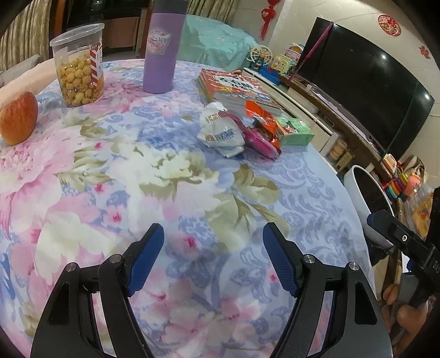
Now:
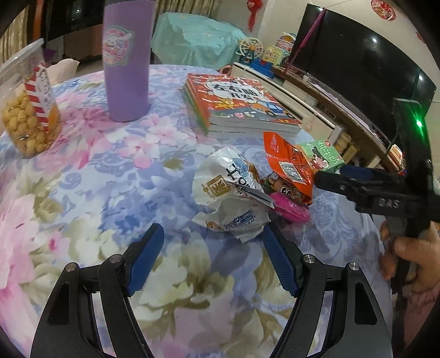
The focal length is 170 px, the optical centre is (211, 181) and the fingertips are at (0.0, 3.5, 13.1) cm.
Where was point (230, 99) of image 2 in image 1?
[230, 87]
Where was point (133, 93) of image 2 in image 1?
[164, 74]
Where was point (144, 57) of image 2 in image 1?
[175, 52]
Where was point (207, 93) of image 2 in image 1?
[214, 81]
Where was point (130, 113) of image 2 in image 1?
[159, 87]
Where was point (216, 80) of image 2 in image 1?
[222, 75]
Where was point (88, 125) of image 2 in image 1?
[126, 92]
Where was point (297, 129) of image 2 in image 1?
[279, 112]
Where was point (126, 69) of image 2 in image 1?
[162, 57]
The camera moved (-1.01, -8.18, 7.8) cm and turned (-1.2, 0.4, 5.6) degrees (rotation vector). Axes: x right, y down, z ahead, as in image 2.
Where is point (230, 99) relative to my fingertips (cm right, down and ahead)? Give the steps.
Same point in image 1: (230, 87)
Lens distortion: too large to triangulate
Estimated depth ≈ 22.4 cm
Right of the camera ≈ 2.7 cm
Down from the camera ≈ -11.8 cm
Offset = (right, down, depth) - fingertips = (2.7, -11.8, 22.4) - (0.0, 3.5, 13.1) = (2.7, -15.3, 9.3) cm
Is that point where the fingertips would close? no
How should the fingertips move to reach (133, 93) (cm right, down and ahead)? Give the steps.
Same point in image 1: (164, 74)
Lens distortion: too large to triangulate
Estimated depth ≈ 17.5 cm
Right of the camera ≈ -9.7 cm
Down from the camera ≈ -11.0 cm
Offset = (right, down, depth) - fingertips = (-9.7, -11.0, 17.5) - (0.0, 3.5, 13.1) = (-9.7, -14.5, 4.4) cm
Is that point where the fingertips would close? no
